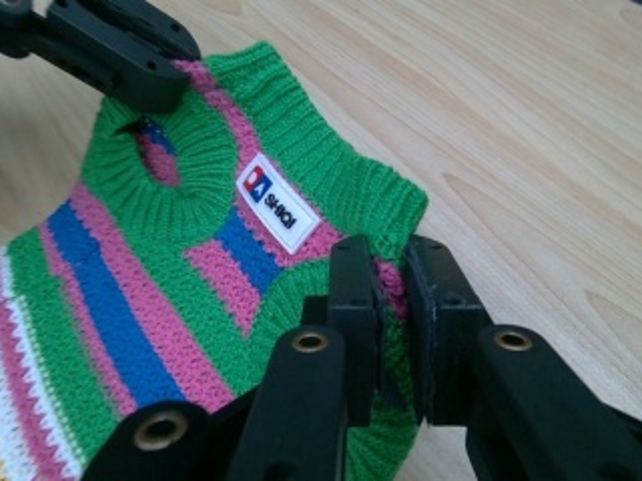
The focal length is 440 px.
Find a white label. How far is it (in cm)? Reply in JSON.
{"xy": [287, 215], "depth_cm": 14.2}
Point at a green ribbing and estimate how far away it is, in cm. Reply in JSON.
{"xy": [83, 405], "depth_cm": 12.8}
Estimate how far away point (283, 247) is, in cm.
14.2
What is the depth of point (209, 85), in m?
0.150
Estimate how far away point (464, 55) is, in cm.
24.4
